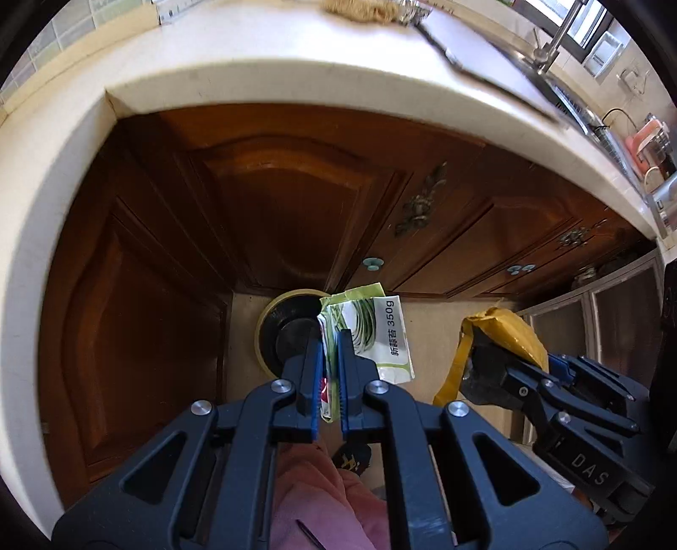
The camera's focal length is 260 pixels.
Tell me how far into the scene the spot at pixel <388, 411> sits, measured from the camera. Answer in mm. Format: JSON
Answer:
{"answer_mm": 67}
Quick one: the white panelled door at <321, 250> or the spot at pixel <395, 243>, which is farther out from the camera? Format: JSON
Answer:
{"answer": null}
Locate the cream countertop and estimate the distance from the camera (mm). Format: JSON
Answer:
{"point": [275, 80], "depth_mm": 167}
